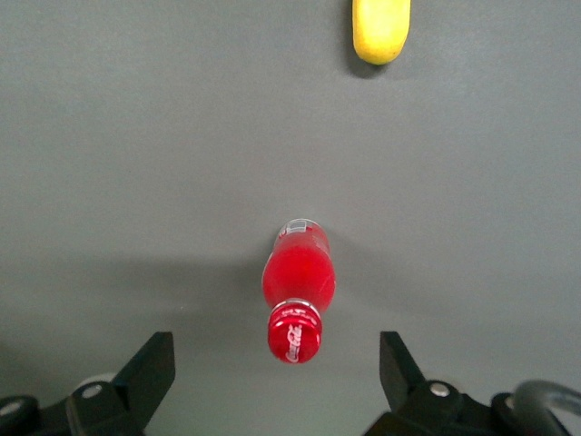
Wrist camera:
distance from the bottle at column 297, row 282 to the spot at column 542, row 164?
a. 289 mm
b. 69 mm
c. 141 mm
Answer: a
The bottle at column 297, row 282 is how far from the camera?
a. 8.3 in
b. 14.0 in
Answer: a
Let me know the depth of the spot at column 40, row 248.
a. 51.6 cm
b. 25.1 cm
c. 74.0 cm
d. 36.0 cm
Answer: d
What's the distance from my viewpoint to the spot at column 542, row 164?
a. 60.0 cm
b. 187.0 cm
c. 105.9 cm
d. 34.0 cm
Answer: d
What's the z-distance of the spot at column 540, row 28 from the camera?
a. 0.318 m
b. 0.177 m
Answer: a
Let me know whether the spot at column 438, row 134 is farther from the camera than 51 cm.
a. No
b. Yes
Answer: a
